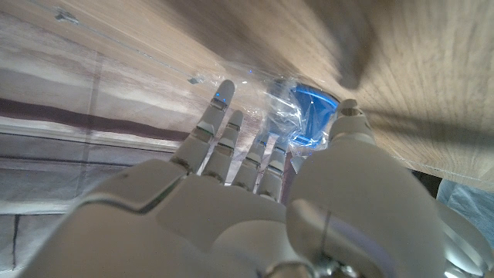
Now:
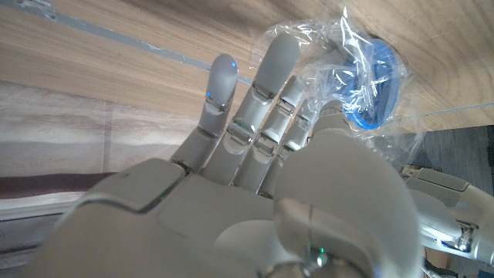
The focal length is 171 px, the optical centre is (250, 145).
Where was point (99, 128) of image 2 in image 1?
[89, 75]
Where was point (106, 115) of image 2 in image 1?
[97, 65]
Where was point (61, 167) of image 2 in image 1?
[53, 102]
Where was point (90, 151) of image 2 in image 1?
[79, 94]
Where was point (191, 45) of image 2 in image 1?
[175, 65]
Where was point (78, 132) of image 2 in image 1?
[69, 74]
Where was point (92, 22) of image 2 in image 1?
[105, 34]
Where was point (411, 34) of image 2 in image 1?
hidden
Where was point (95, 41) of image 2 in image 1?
[103, 37]
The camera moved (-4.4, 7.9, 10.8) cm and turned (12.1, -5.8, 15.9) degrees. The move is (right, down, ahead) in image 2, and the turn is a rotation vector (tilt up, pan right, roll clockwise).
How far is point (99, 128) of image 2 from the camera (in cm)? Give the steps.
In image 1: (89, 75)
Lens distortion: small, but non-square pixels can throw off triangulation
Depth by eye ≈ 37.4 cm
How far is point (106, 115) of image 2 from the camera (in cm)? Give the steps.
In image 1: (97, 65)
Lens distortion: small, but non-square pixels can throw off triangulation
Depth by eye ≈ 38.3 cm
